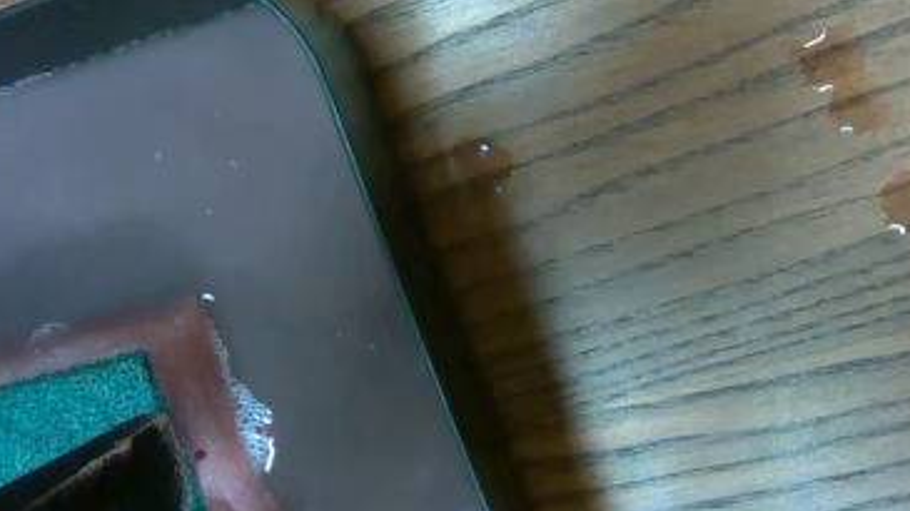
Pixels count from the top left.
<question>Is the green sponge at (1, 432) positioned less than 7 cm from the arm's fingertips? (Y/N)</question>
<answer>N</answer>
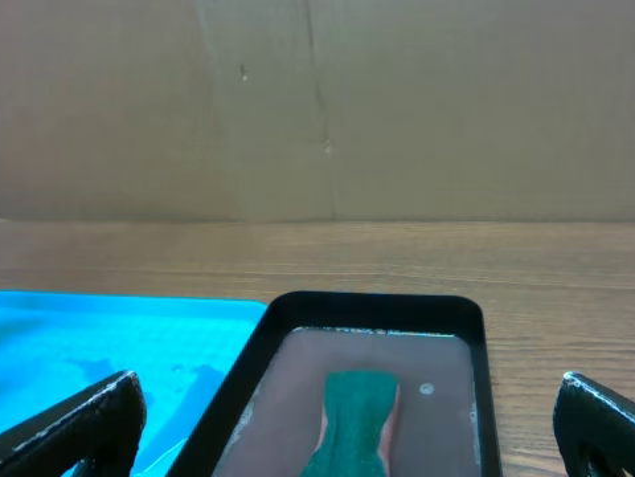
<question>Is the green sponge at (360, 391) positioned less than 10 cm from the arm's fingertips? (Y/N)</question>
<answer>N</answer>
